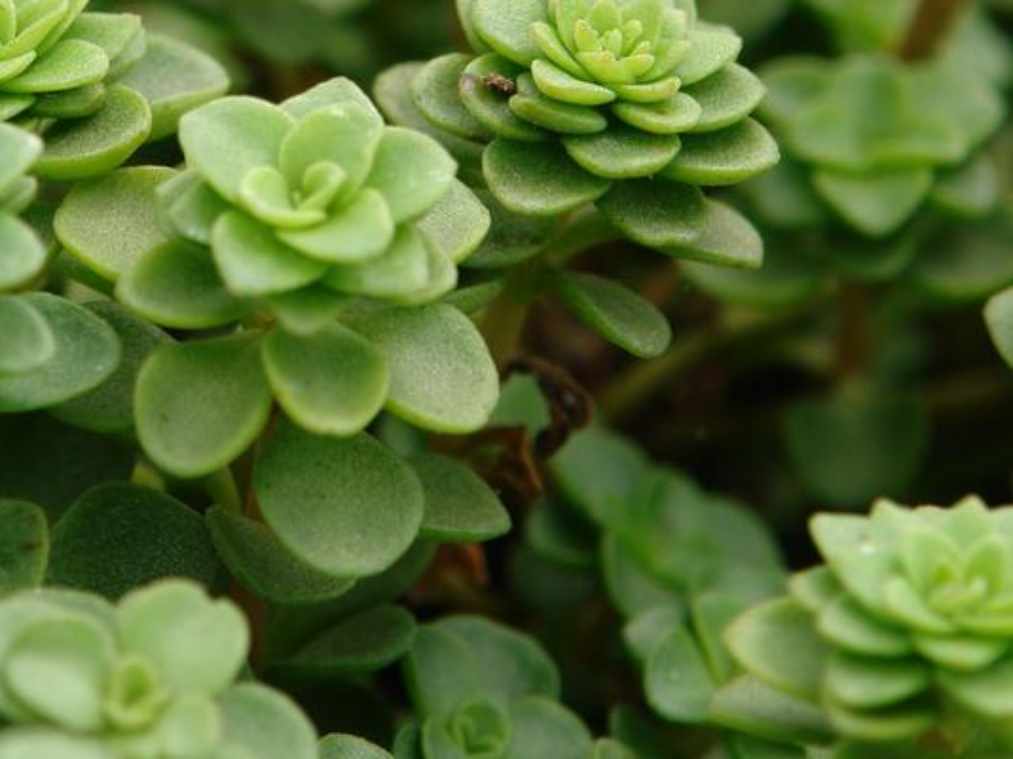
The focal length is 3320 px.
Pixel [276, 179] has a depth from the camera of 16 centimetres.
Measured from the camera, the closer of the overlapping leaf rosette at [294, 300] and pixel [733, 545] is the overlapping leaf rosette at [294, 300].
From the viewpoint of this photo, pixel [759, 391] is 22 centimetres away.
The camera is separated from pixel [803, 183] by 20 centimetres.
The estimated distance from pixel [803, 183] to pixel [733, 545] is 2 centimetres.
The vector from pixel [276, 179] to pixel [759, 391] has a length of 7 centimetres.
